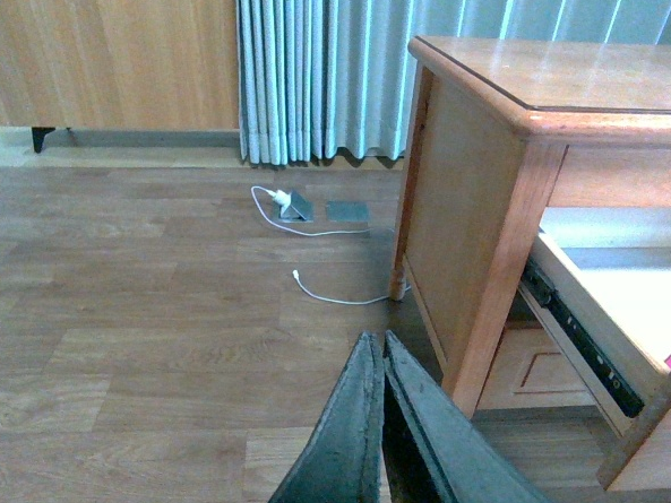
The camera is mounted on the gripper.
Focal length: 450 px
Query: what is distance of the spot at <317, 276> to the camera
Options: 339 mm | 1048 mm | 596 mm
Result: 1048 mm
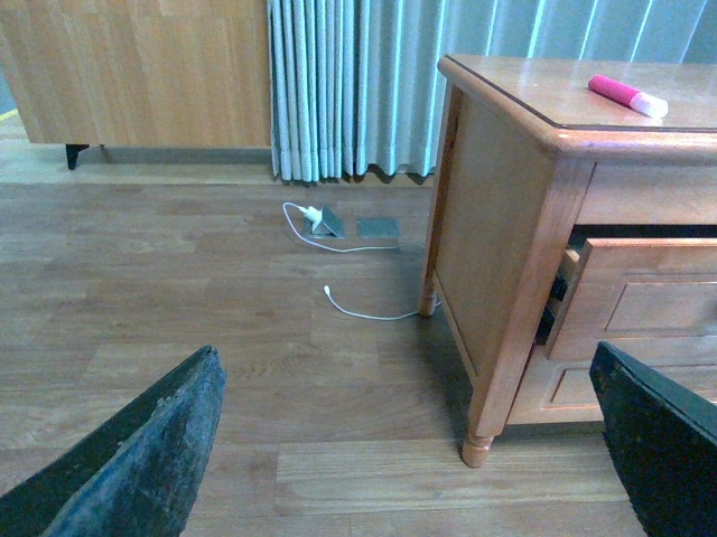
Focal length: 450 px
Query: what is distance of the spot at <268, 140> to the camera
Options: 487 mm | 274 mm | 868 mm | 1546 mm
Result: 1546 mm
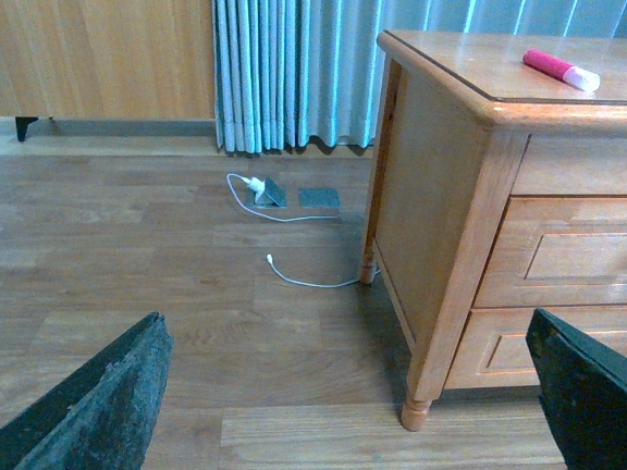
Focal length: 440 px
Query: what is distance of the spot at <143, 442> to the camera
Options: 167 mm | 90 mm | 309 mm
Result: 90 mm
